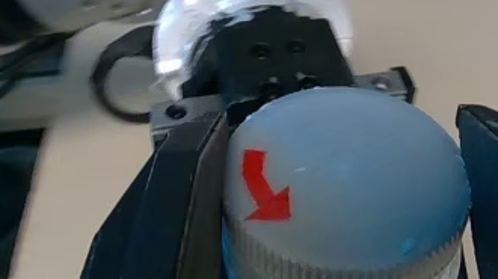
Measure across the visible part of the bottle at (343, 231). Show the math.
True size ≈ 4.4 cm
Endpoints: (224, 226), (461, 237)
Size in pixels = √((461 - 224)² + (237 - 226)²) = 237 px
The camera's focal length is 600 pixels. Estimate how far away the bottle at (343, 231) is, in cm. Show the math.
Depth = focal length × true size / size in pixels = 600 × 4.4 / 237 = 11.1 cm
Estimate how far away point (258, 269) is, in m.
0.109
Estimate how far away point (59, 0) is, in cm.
24.8
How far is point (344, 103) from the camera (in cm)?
13.2
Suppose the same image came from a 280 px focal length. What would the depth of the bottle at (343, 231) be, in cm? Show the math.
Depth = focal length × true size / size in pixels = 280 × 4.4 / 237 = 5.2 cm
